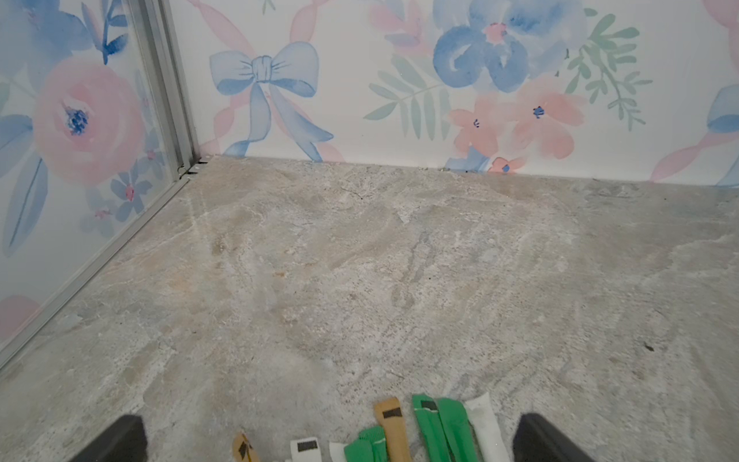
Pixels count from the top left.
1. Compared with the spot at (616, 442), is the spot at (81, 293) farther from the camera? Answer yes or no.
Yes.
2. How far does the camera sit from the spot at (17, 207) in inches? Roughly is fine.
12 inches.
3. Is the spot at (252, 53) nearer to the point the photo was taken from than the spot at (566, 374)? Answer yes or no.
No.
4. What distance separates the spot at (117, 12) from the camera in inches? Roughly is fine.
15 inches.
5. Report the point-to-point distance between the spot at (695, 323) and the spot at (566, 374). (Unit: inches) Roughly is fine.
4 inches.
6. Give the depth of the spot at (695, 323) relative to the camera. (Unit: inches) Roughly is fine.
12 inches.
